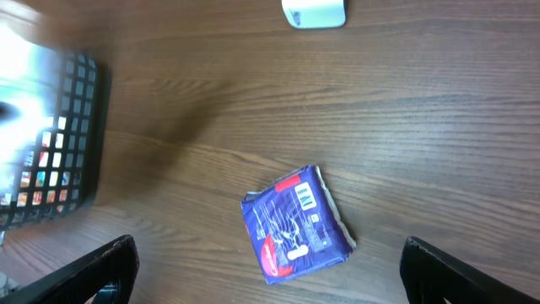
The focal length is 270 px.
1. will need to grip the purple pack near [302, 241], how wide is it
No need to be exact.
about 5 in
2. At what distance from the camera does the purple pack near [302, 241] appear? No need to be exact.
about 14 in
